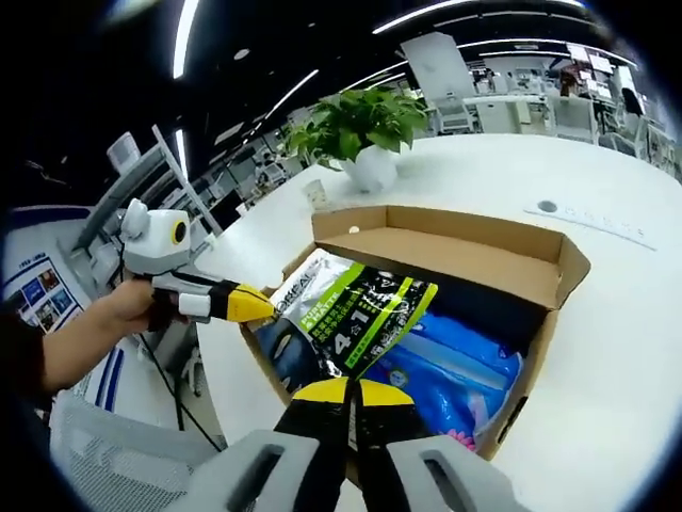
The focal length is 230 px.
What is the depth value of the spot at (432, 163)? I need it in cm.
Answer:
60.6
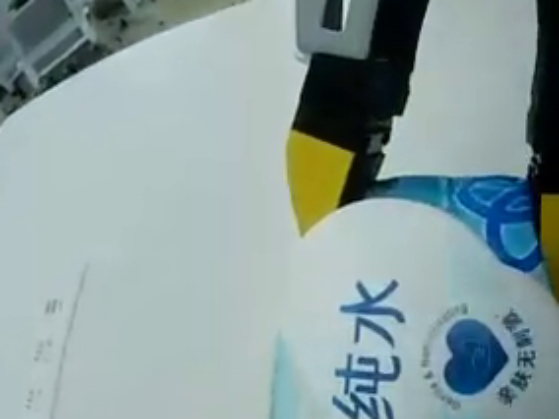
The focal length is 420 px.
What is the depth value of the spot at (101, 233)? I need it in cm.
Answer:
36.0
